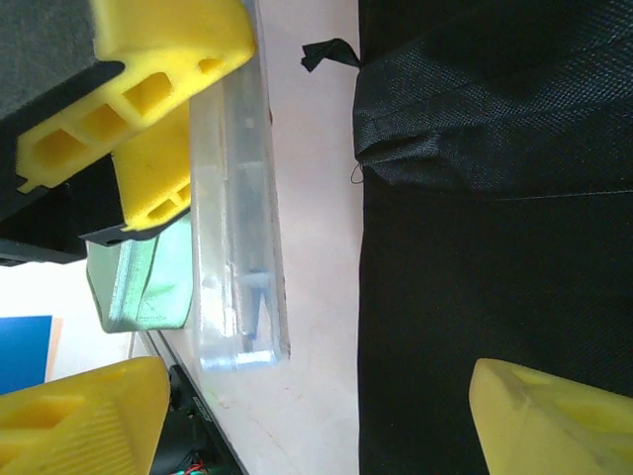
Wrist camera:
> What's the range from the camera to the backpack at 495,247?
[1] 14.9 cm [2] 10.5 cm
1
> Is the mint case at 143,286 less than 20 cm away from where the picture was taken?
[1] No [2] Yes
1
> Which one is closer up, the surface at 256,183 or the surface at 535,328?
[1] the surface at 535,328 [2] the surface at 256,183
2
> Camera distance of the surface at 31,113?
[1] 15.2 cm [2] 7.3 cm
2
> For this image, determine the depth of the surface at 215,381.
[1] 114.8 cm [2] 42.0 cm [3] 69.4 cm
2
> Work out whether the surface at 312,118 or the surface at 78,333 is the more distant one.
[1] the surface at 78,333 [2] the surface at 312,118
1
